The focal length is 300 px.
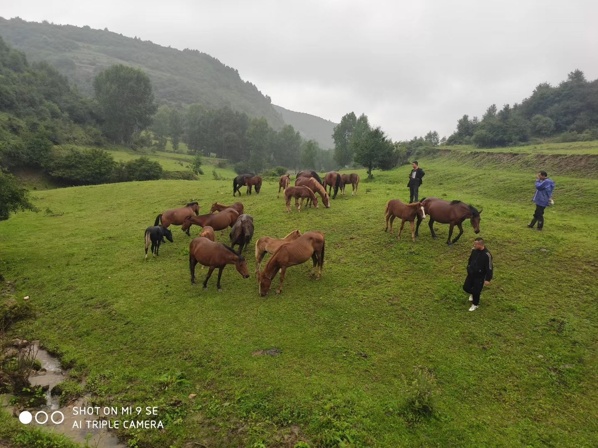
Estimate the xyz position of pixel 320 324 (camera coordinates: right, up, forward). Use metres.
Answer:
(0.53, -2.48, 7.30)

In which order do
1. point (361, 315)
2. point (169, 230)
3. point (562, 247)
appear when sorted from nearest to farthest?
point (361, 315) < point (562, 247) < point (169, 230)

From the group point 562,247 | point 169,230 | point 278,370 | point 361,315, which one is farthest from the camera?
point 169,230

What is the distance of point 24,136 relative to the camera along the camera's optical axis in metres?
36.9

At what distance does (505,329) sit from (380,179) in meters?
25.2

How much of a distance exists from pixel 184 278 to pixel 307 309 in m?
4.60

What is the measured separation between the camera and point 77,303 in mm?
8656

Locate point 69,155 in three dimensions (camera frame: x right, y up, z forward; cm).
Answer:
(-2496, 745, 3228)

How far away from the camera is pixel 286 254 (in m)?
8.57

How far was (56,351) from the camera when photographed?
670 cm

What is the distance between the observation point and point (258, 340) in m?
6.81

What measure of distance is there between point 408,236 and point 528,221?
571 cm

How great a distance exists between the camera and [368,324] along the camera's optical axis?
720 cm

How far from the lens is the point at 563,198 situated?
1603 centimetres

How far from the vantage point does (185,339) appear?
22.7 feet

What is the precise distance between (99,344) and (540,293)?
11.1 m

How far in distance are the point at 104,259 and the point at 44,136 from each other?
112ft

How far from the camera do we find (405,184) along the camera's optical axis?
2550 centimetres

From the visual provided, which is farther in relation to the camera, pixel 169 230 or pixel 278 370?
pixel 169 230

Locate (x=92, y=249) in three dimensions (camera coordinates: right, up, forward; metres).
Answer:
(-8.95, -1.11, 12.83)

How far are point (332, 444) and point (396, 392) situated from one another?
157 cm

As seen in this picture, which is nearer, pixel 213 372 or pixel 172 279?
pixel 213 372

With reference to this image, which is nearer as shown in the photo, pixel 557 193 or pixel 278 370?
pixel 278 370
